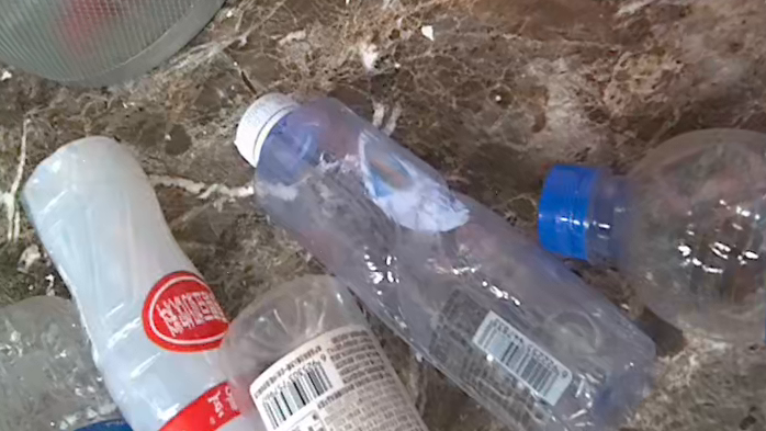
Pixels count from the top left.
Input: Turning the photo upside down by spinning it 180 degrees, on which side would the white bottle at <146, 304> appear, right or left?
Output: right
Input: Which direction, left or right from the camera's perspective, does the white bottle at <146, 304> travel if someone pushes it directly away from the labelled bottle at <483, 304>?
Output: left
